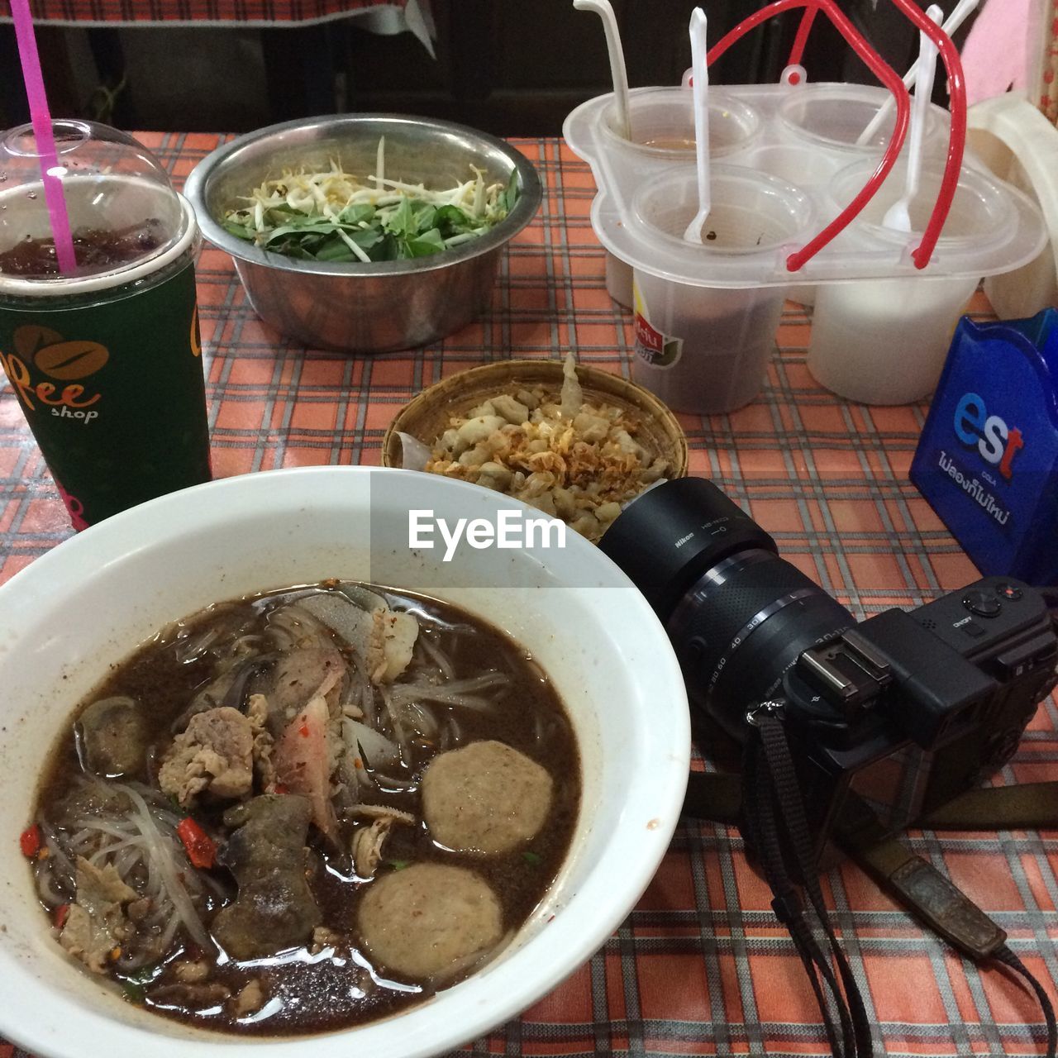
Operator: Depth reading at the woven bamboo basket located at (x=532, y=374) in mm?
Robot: around 598 mm
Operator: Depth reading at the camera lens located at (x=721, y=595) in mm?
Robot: around 481 mm
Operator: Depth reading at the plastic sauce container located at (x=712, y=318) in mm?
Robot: around 593 mm
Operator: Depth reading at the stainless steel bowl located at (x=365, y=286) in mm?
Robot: around 612 mm
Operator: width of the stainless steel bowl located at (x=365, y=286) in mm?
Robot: around 145 mm
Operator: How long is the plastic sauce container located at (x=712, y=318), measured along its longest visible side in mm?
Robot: around 105 mm
